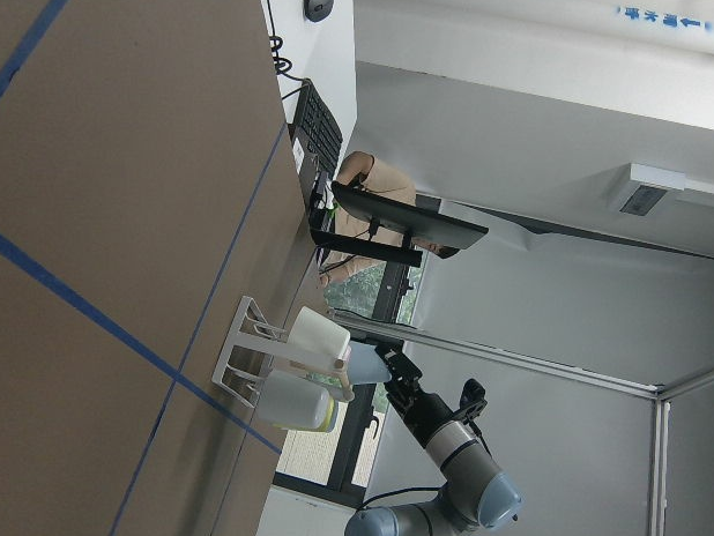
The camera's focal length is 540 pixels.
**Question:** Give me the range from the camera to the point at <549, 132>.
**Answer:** The depth is 95.6 inches.

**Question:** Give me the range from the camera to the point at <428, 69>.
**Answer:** The depth is 91.5 inches.

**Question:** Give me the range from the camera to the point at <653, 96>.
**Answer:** The depth is 87.8 inches.

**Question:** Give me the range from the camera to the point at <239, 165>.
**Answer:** The depth is 26.3 inches.

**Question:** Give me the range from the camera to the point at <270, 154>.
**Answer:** The depth is 30.4 inches.

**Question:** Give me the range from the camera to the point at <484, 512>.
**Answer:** The depth is 29.5 inches.

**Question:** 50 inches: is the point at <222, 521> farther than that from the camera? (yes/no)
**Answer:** no

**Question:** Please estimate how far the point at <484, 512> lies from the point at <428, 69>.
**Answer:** They're about 78.1 inches apart.

